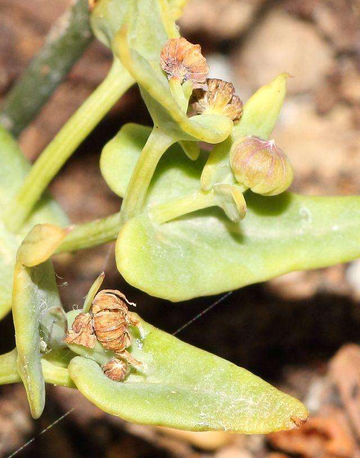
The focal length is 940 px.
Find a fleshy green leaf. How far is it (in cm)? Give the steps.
Position in the image: (187, 389)
Opposite edges: (68, 367), (306, 413)
Size in the image = √((306 - 68)² + (413 - 367)²) = 242 px
True size ≈ 2.0 cm
Distance from the camera = focal length · true size / size in the image = 940 · 2.0 / 242 = 7.8 cm
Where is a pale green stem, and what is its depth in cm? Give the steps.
Position in the image: (67, 144)
Opposite edges: (6, 221), (122, 68)
Size in the image = √((122 - 6)² + (221 - 68)²) = 192 px
True size ≈ 1.9 cm
Distance from the camera = focal length · true size / size in the image = 940 · 1.9 / 192 = 9.3 cm
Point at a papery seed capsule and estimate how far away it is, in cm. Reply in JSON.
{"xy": [112, 320], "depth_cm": 7.6}
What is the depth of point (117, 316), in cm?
7.6
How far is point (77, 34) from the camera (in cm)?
10.7
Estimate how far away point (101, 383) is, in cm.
7.6
